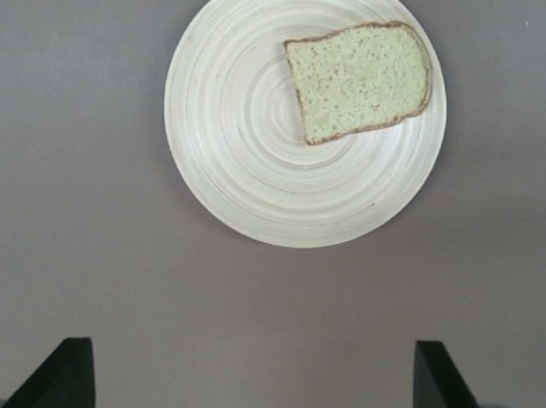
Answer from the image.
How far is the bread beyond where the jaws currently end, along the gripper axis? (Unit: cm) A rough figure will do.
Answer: 42 centimeters
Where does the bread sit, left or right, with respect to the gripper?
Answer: Right
